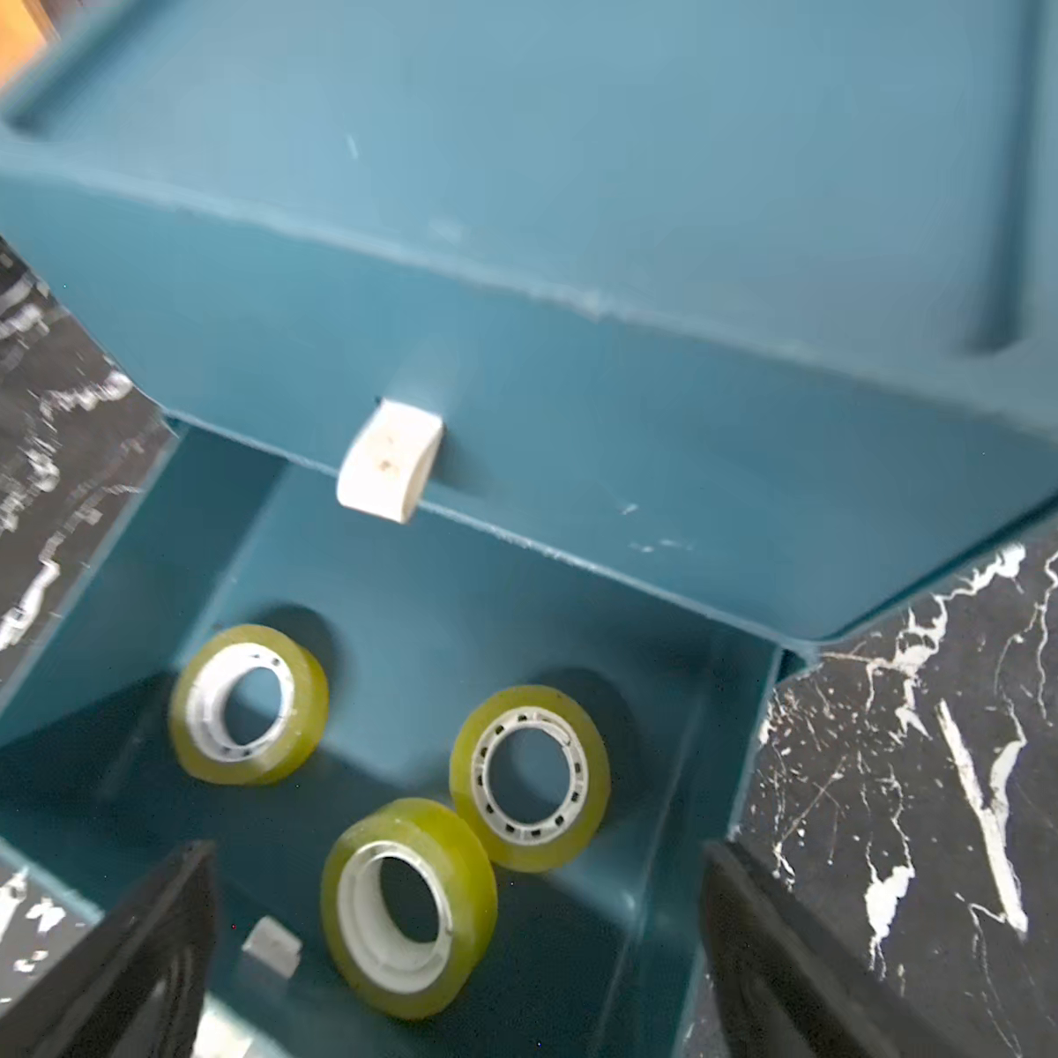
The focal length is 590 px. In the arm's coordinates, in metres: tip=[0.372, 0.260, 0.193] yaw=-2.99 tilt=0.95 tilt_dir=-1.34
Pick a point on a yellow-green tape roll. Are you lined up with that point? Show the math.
Yellow-green tape roll: pixel (406, 975)
Going straight down, the gripper lands at: (491, 874)
Error right in the image ≈ -0.025 m
Error up in the image ≈ -0.024 m
Image right, in the arm's axes = (cos(yaw), sin(yaw)) = (cos(-2.99), sin(-2.99)) = (-0.989, -0.151)
Image up, in the arm's axes = (-sin(yaw), cos(yaw)) = (0.151, -0.989)
Move = error right × image right + error up × image up = -0.025 × (-0.989, -0.151) + (-0.024) × (0.151, -0.989) = (0.021, 0.028) m
New position = tip + move = (0.372, 0.260) + (0.021, 0.028) = (0.393, 0.288) m
Distance to move = √(0.021² + 0.028²) = 0.035 m
Lined up (within 0.02 m)? 0.035 ≥ 0.02, so no
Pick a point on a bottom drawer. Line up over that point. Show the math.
Bottom drawer: pixel (435, 614)
Going straight down, the gripper lands at: (491, 874)
Error right in the image ≈ -0.021 m
Error up in the image ≈ 0.077 m
Image right, in the arm's axes = (cos(yaw), sin(yaw)) = (cos(-2.99), sin(-2.99)) = (-0.989, -0.151)
Image up, in the arm's axes = (-sin(yaw), cos(yaw)) = (0.151, -0.989)
Move = error right × image right + error up × image up = -0.021 × (-0.989, -0.151) + 0.077 × (0.151, -0.989) = (0.032, -0.073) m
New position = tip + move = (0.372, 0.260) + (0.032, -0.073) = (0.404, 0.187) m
Distance to move = √(0.032² + (-0.073)²) = 0.080 m
Lined up already (within 0.02 m)? 0.080 ≥ 0.02, so no
